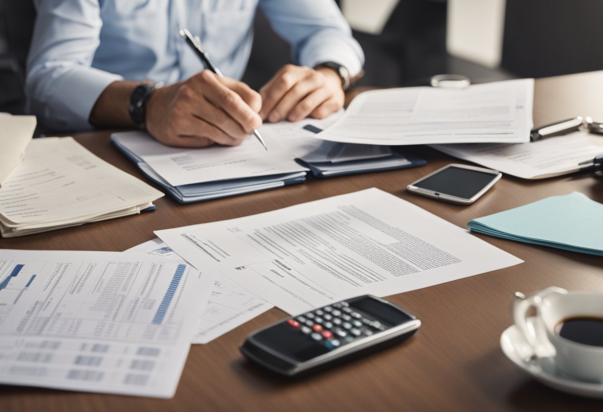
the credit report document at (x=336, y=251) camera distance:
74 centimetres
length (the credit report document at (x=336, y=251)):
29 centimetres
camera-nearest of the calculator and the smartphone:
The calculator
